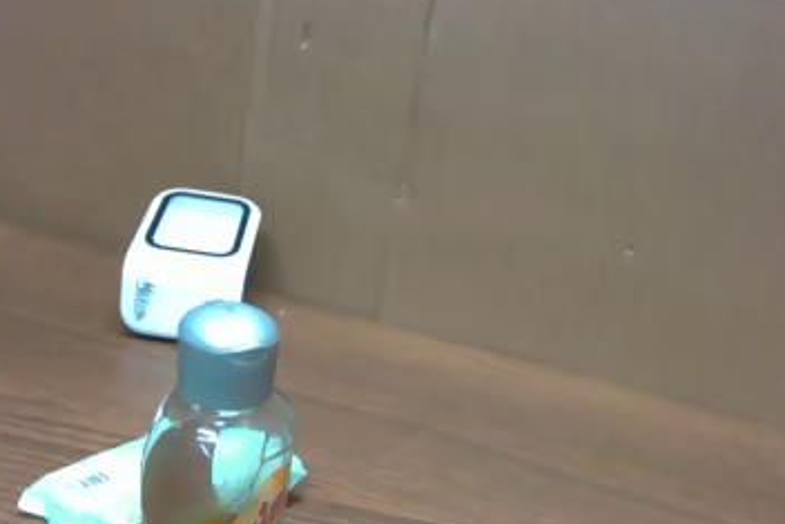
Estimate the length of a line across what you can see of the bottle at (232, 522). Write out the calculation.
Physical size ≈ 4.6 cm
Opposite edges: (141, 522), (282, 522)
Size in pixels = 282 − 141 = 141 px
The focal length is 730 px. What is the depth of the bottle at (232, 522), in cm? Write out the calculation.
Distance from the camera = focal length × physical size ÷ size in pixels = 730 × 4.6 ÷ 141 = 23.8 cm
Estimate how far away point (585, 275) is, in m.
0.597
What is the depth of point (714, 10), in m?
0.505
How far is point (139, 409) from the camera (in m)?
0.464
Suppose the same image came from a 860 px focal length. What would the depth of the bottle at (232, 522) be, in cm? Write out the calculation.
Distance from the camera = focal length × physical size ÷ size in pixels = 860 × 4.6 ÷ 141 = 28.1 cm
